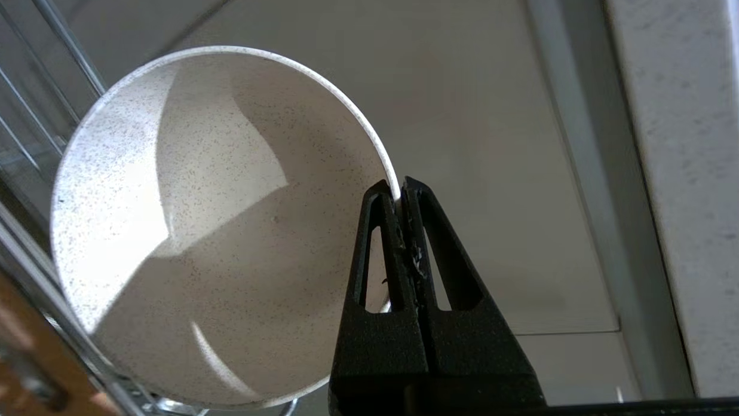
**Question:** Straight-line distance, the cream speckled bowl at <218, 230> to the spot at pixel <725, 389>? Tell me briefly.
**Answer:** Approximately 32.5 cm.

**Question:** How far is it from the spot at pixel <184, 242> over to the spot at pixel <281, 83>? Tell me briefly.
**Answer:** Estimated: 9.1 cm.

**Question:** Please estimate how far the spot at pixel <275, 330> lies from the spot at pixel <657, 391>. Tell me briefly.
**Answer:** About 29.8 cm, straight-line.

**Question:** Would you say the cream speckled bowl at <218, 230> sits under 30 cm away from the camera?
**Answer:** Yep.

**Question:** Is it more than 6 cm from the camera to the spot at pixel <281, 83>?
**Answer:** Yep.

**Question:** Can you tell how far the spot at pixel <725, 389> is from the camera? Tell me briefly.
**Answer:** 24.4 cm.

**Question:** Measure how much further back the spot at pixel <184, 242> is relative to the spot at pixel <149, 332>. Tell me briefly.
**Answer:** 2.7 cm more distance.

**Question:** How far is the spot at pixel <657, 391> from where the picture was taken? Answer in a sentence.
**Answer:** It's roughly 28.7 cm from the lens.

